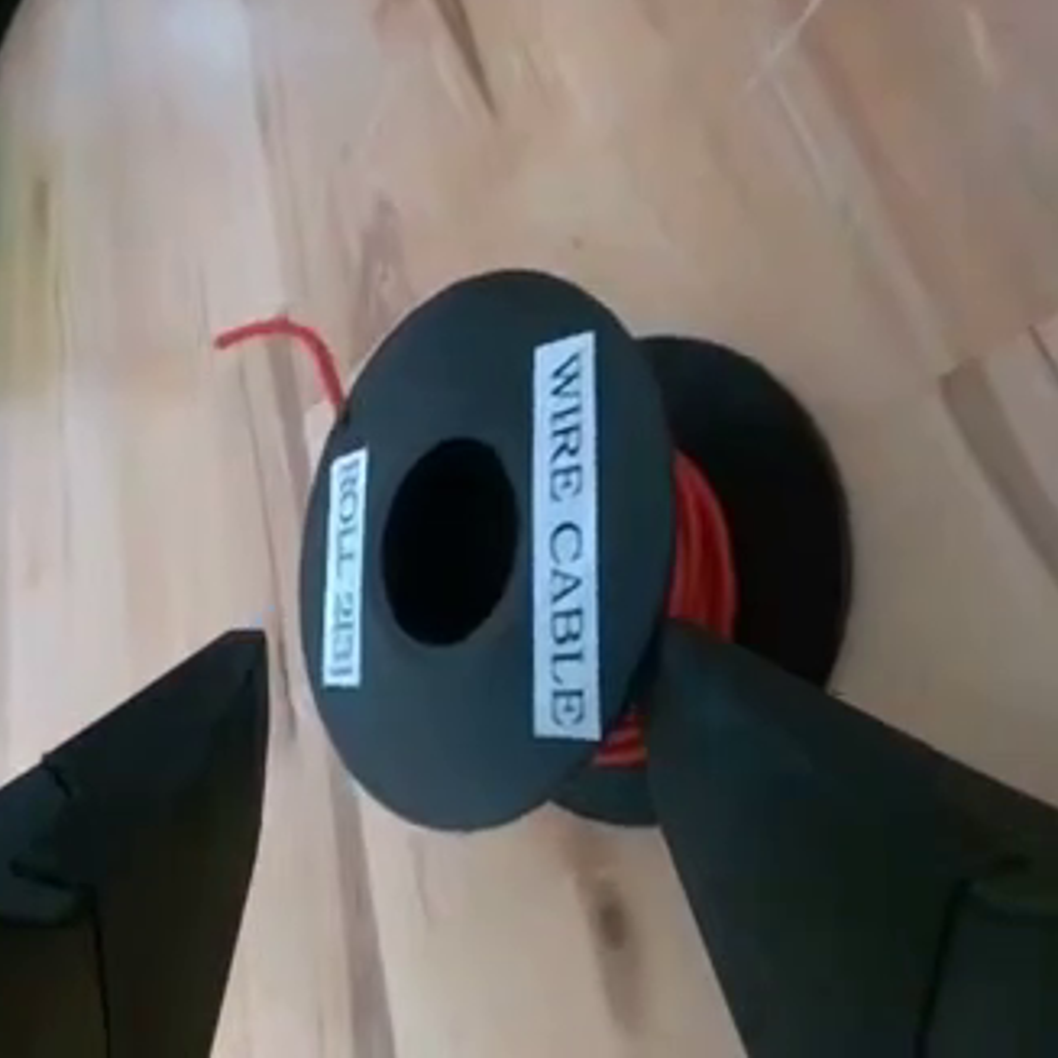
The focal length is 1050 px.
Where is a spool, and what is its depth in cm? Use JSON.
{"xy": [490, 503], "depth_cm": 13.5}
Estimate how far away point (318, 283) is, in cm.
23.0
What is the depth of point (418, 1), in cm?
21.6
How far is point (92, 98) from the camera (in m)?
0.390
